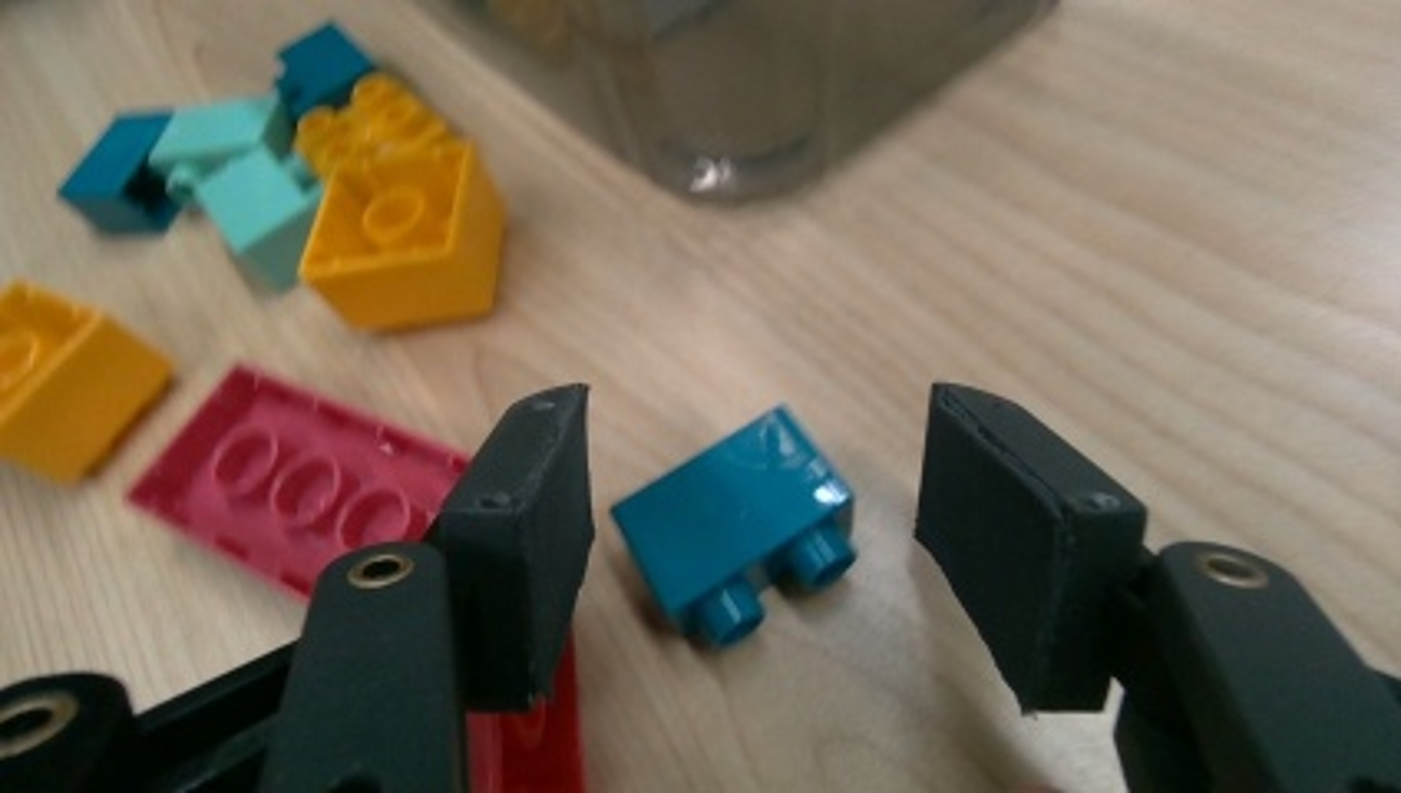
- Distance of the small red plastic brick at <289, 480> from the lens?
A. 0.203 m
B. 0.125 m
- B
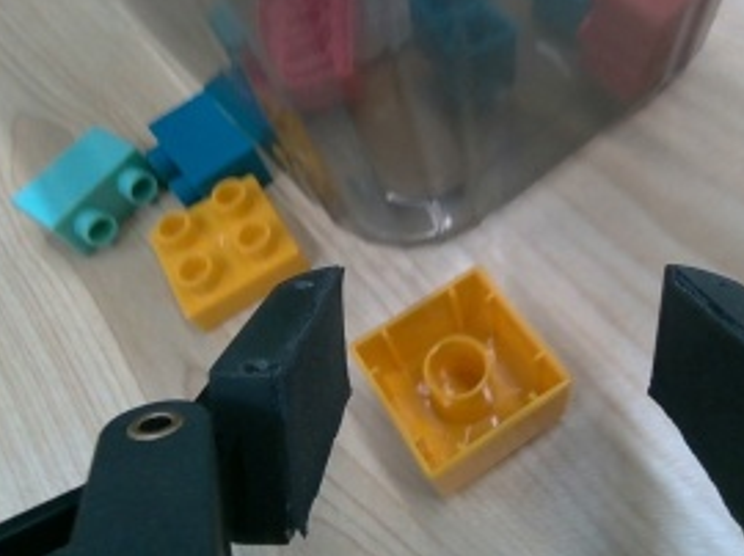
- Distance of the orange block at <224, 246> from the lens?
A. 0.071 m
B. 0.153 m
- B
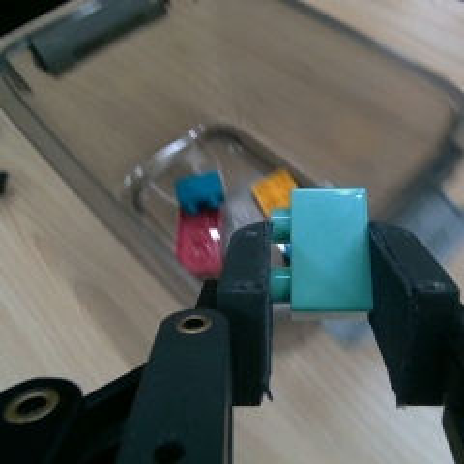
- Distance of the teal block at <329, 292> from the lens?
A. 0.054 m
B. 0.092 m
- B
